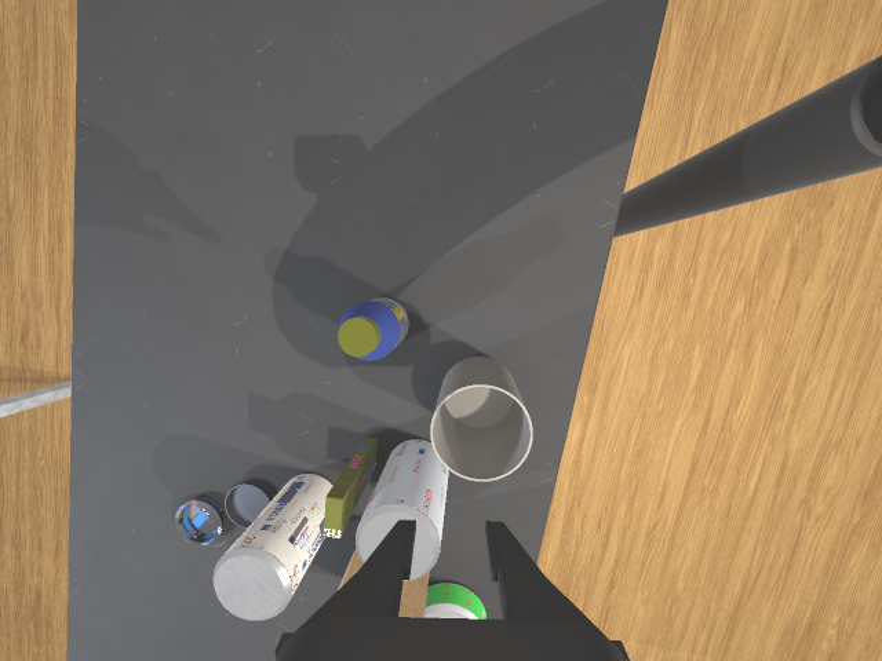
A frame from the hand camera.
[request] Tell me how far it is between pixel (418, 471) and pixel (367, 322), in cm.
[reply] 14.5 cm
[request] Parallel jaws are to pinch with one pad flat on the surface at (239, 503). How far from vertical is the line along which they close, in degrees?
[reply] 2 degrees
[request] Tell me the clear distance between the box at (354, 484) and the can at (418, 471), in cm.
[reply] 1.4 cm
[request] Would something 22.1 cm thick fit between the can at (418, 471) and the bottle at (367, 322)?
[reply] no
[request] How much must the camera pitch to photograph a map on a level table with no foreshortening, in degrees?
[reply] 9 degrees
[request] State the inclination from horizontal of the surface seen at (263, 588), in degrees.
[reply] 0 degrees
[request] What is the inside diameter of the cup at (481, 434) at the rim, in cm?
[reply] 7.4 cm
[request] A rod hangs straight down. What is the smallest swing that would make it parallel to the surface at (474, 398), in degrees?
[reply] 90 degrees
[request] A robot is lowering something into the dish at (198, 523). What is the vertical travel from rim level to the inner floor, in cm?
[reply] 0.9 cm
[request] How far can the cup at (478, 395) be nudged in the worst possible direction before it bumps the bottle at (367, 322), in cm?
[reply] 5.6 cm
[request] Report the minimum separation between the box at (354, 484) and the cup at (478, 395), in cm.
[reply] 8.0 cm
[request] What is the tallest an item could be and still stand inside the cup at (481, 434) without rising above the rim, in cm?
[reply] 10.0 cm
